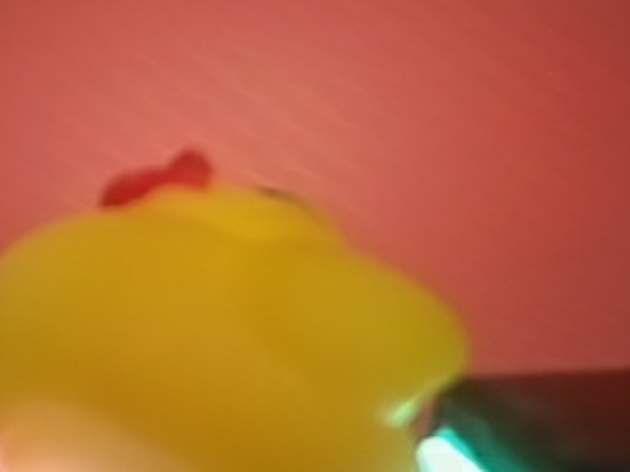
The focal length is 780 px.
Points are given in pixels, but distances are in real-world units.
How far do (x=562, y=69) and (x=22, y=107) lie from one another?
144 mm

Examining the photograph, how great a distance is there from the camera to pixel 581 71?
215 millimetres

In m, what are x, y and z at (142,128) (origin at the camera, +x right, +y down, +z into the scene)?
(-0.044, -0.028, 0.199)

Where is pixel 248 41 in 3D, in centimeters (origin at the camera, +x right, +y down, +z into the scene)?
(-1.7, -5.1, 20.3)

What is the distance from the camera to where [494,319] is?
8.25 inches

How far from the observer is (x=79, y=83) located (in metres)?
0.197

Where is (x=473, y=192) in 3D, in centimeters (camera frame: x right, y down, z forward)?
(4.2, -1.1, 21.0)

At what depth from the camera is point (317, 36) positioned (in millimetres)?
206

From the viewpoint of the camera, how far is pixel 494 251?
21.0cm

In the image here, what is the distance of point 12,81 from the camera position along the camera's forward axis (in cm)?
19.5

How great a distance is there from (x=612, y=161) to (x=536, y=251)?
0.032 m

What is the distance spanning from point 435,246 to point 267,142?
0.169 ft

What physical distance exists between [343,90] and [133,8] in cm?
5.9

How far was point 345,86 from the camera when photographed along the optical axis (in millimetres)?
206

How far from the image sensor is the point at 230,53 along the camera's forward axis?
20.3 cm

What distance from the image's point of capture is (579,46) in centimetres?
21.5

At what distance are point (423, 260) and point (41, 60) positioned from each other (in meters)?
0.113

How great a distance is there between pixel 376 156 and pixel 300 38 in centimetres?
3.7
